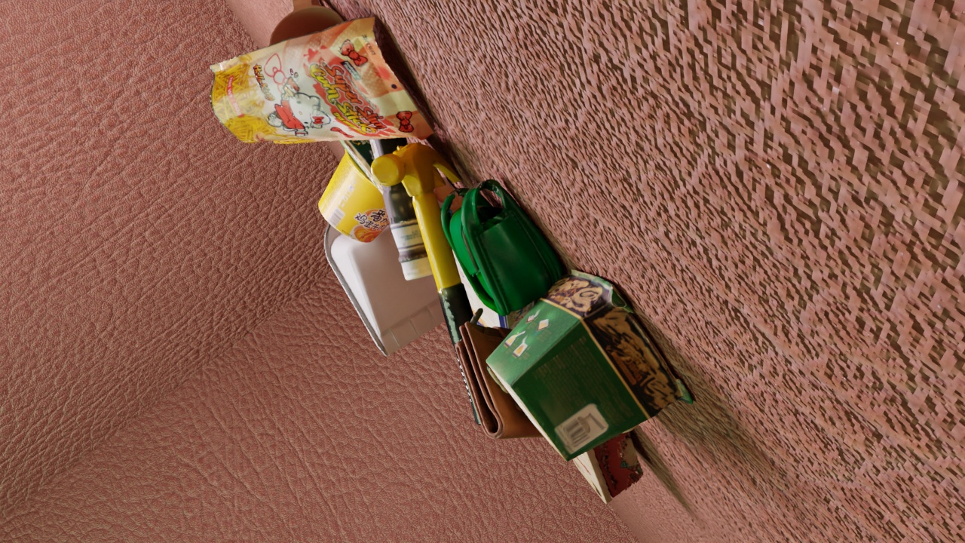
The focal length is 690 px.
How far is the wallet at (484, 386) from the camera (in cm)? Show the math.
Opposite edges: (479, 310), (518, 437)
True size ≈ 12.4 cm
Size in pixels = sqrt((518 - 479)^2 + (437 - 310)^2) = 133 px
Depth = focal length * true size / size in pixels = 690 * 12.4 / 133 = 64.3 cm
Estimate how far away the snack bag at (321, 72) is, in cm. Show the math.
Opposite edges: (212, 107), (413, 99)
True size ≈ 19.4 cm
Size in pixels = sqrt((413 - 212)^2 + (107 - 99)^2) = 201 px
Depth = focal length * true size / size in pixels = 690 * 19.4 / 201 = 66.6 cm
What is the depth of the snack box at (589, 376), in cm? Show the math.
Opposite edges: (537, 300), (628, 431)
True size ≈ 12.5 cm
Size in pixels = sqrt((628 - 537)^2 + (431 - 300)^2) = 160 px
Depth = focal length * true size / size in pixels = 690 * 12.5 / 160 = 53.9 cm
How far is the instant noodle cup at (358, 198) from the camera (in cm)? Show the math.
Opposite edges: (336, 167), (387, 227)
True size ≈ 12.8 cm
Size in pixels = sqrt((387 - 336)^2 + (227 - 167)^2) = 79 px
Depth = focal length * true size / size in pixels = 690 * 12.8 / 79 = 111.8 cm
